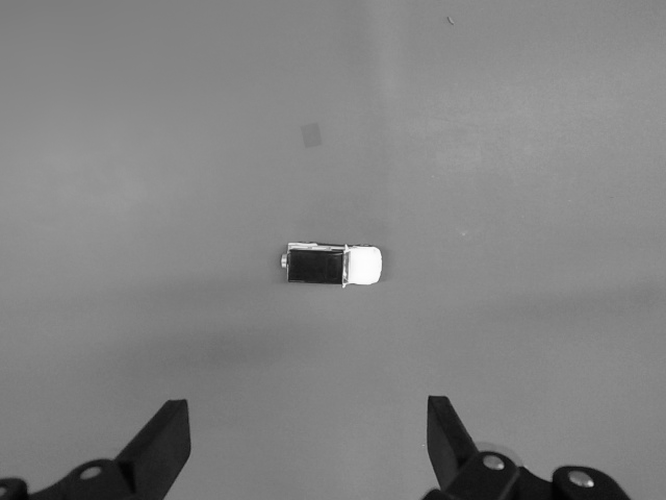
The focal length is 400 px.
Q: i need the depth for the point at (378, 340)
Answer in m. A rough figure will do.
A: From the viewpoint of this photo, the point at (378, 340) is 0.57 m away.
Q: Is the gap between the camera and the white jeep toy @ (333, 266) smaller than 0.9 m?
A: yes
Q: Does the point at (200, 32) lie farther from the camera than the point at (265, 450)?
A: no
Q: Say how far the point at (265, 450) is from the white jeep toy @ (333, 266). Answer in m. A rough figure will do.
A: Straight-line distance, the point at (265, 450) to the white jeep toy @ (333, 266): 0.30 m.
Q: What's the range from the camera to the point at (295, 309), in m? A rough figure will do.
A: The estimated depth of the point at (295, 309) from the camera is 0.57 m.
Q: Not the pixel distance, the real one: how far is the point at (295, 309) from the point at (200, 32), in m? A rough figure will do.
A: distance from the point at (295, 309) to the point at (200, 32) is roughly 0.39 m
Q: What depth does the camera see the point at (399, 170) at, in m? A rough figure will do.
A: From the viewpoint of this photo, the point at (399, 170) is 0.54 m away.
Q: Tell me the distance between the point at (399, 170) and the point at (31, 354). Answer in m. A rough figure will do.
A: In the real scene, the point at (399, 170) and the point at (31, 354) are separated by 0.59 m, point to point.
